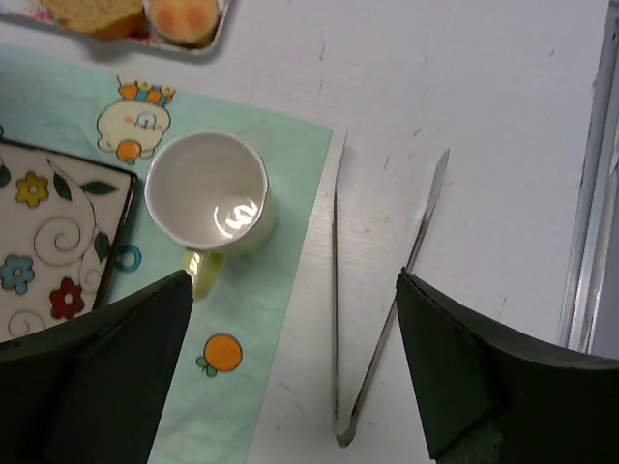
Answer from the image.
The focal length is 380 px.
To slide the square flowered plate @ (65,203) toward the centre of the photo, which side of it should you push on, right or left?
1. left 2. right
1.
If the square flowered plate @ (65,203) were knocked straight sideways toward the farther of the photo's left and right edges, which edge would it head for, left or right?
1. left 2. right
2.
